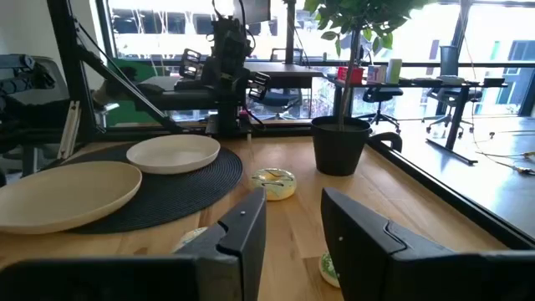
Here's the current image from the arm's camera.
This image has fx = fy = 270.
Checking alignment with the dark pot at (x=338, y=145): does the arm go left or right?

Right.

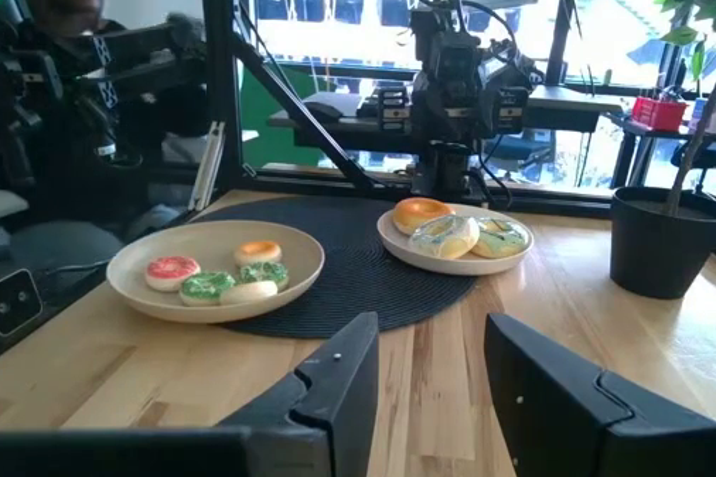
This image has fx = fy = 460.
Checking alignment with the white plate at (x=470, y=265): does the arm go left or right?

Right.

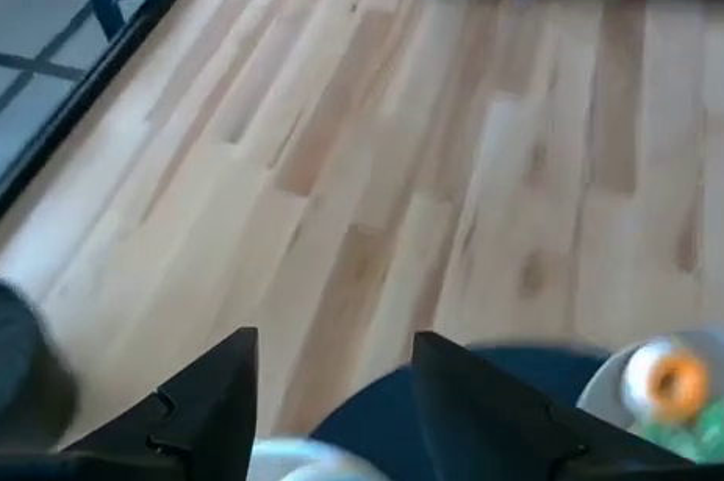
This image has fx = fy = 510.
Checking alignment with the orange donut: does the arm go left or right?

Right.

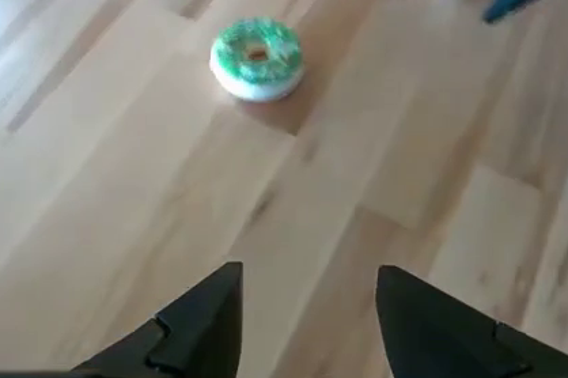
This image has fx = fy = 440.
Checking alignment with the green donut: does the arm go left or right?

Left.

